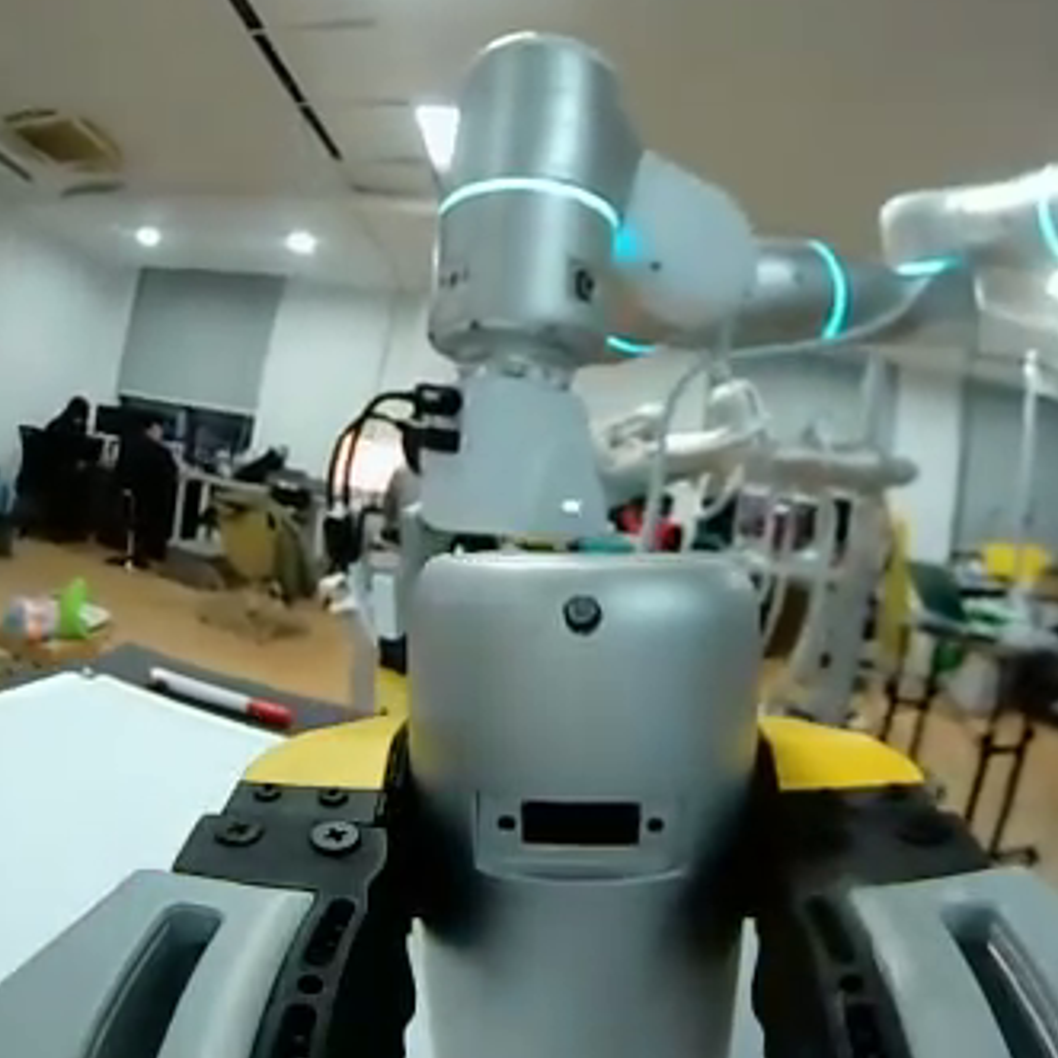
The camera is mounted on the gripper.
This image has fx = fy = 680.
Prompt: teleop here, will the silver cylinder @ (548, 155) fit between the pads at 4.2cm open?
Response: No

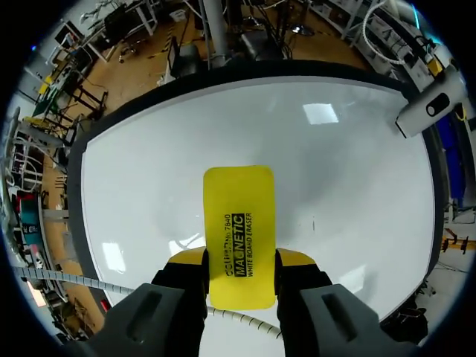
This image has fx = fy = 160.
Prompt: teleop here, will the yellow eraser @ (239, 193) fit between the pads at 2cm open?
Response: No

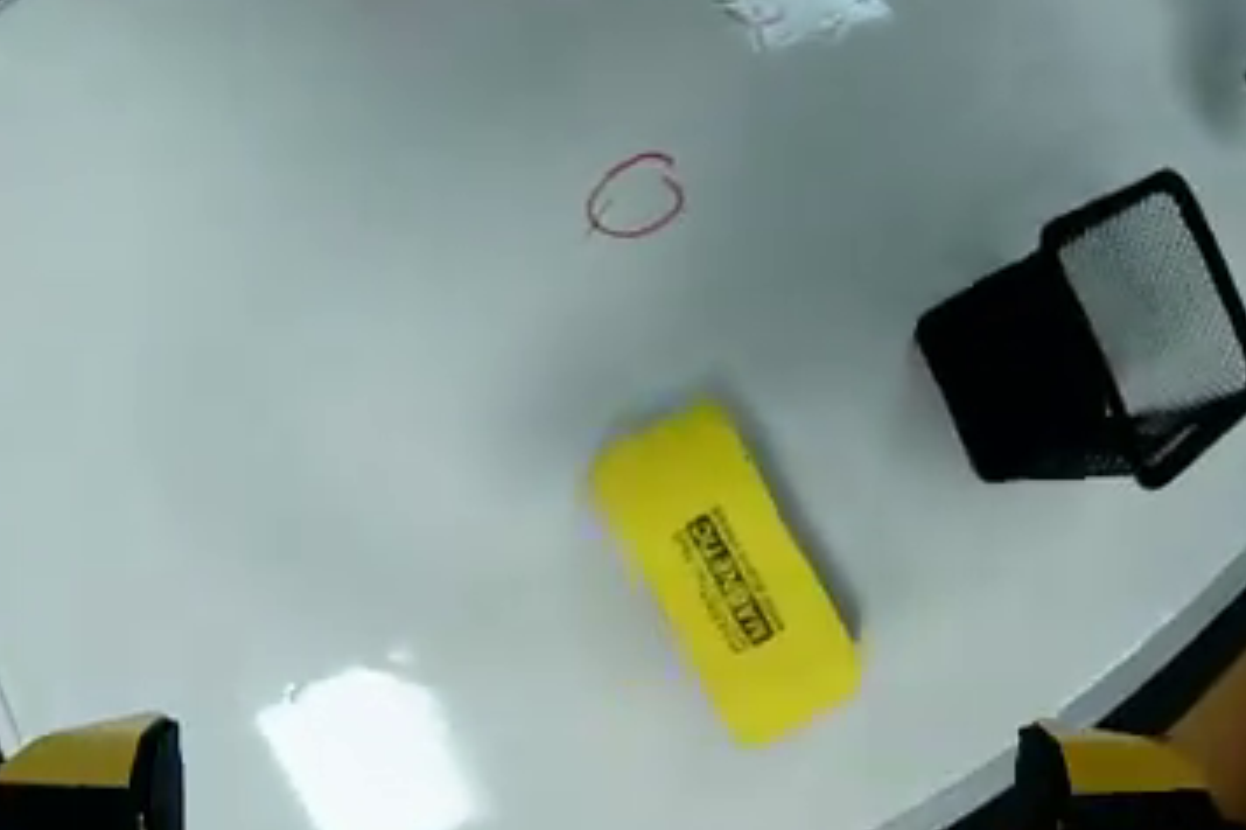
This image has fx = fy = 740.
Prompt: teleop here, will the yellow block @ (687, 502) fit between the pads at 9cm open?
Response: Yes

